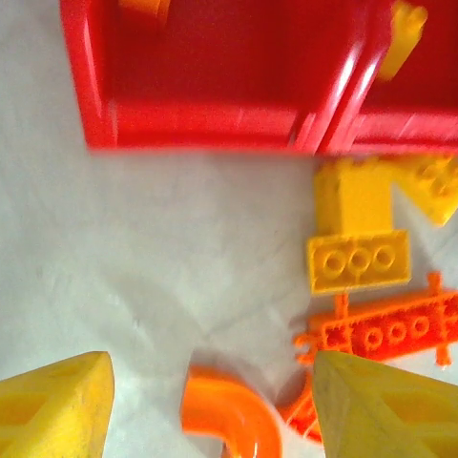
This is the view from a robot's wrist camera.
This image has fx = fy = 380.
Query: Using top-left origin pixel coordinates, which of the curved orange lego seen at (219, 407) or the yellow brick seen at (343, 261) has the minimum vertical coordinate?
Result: the yellow brick
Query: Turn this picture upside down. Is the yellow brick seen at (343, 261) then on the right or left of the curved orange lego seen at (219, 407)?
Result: left
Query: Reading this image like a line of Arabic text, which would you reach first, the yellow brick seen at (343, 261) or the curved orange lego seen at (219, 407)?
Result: the yellow brick
